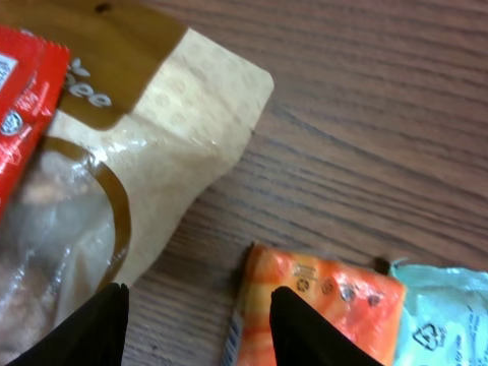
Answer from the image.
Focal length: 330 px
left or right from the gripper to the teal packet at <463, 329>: Right.
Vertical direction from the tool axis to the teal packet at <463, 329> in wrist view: Down.
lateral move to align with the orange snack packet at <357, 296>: Right: 5.3 cm.
